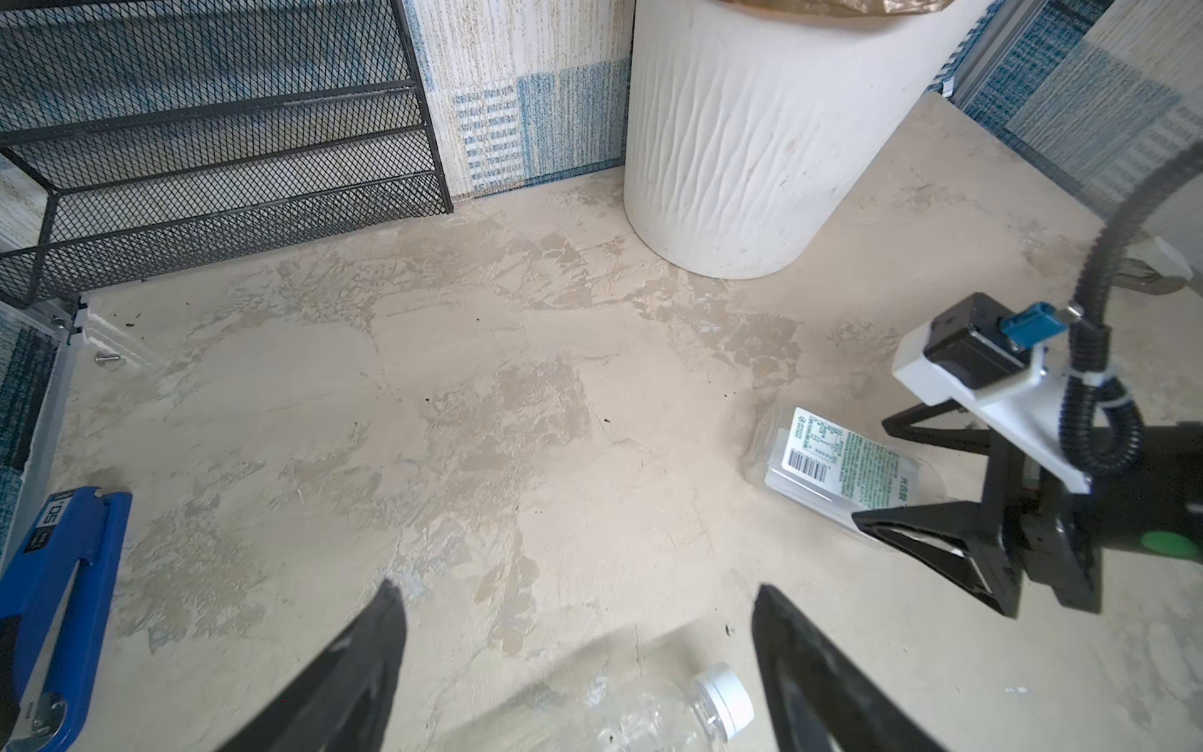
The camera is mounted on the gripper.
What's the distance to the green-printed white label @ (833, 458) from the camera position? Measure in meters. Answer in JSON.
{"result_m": 0.313}
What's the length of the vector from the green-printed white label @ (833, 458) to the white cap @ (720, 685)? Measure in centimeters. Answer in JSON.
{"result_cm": 16.8}
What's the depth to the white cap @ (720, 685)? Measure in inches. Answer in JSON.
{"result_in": 9.5}
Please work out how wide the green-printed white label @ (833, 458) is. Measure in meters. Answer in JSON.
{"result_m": 0.049}
